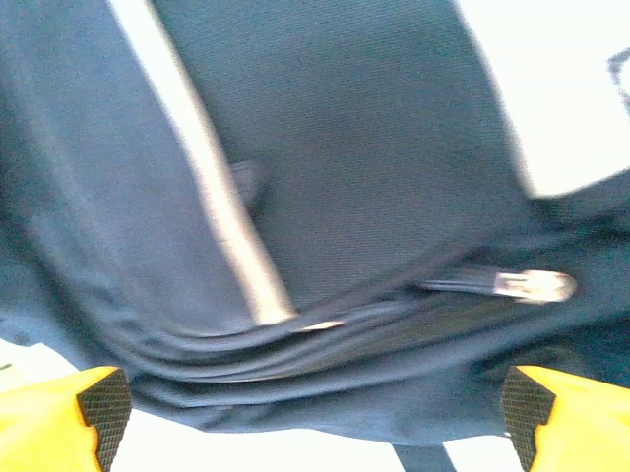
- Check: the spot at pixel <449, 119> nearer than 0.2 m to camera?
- yes
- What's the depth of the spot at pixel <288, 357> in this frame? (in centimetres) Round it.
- approximately 14 cm
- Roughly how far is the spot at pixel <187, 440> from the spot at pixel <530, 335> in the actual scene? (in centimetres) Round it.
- approximately 16 cm
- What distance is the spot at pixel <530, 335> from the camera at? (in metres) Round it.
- approximately 0.13 m
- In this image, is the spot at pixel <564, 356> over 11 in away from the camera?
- no
